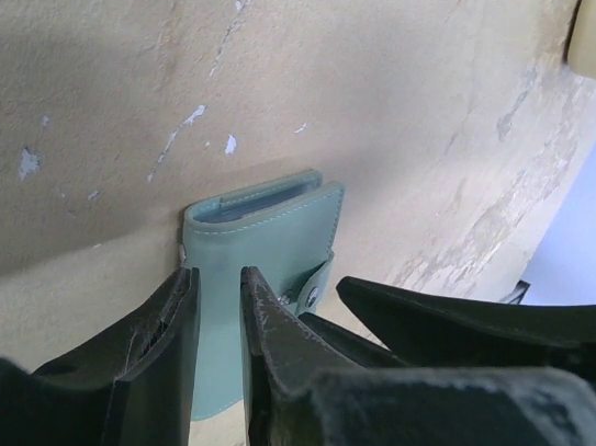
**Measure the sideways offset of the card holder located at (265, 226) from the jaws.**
Roughly 1.5 cm to the right.

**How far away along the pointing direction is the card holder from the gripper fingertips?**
Close to 2.8 cm.

